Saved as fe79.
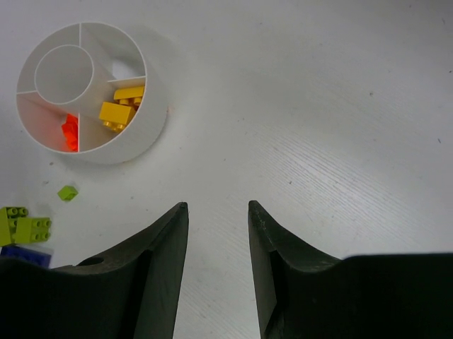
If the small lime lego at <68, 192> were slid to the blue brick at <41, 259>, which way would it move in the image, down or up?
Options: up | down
down
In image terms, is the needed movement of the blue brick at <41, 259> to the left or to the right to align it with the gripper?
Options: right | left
right
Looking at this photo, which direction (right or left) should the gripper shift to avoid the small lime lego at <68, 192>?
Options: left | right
right
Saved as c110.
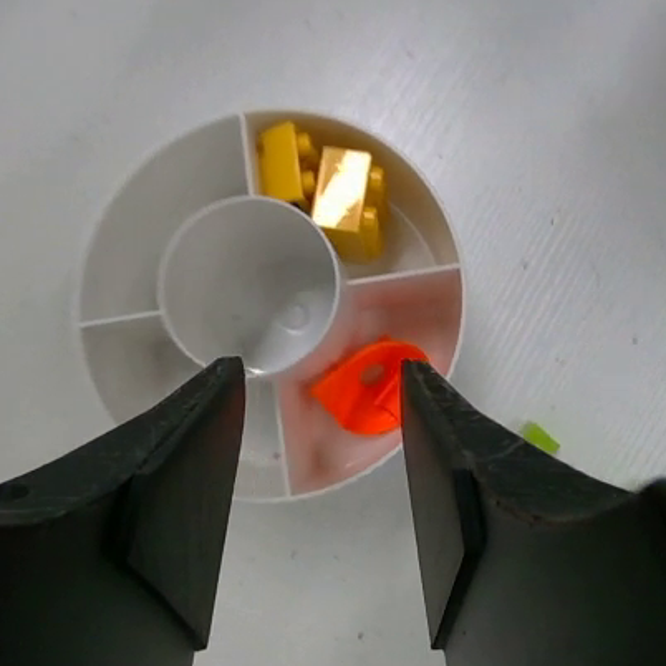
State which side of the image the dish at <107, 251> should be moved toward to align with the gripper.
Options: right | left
right
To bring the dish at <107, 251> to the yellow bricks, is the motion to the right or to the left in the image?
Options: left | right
right
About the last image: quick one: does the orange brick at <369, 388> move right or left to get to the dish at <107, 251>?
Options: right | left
left
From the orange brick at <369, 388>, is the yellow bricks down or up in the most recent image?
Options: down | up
up
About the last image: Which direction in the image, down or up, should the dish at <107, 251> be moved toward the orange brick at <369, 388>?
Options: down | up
down
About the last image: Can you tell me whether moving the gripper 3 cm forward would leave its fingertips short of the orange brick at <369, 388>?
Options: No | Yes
Yes
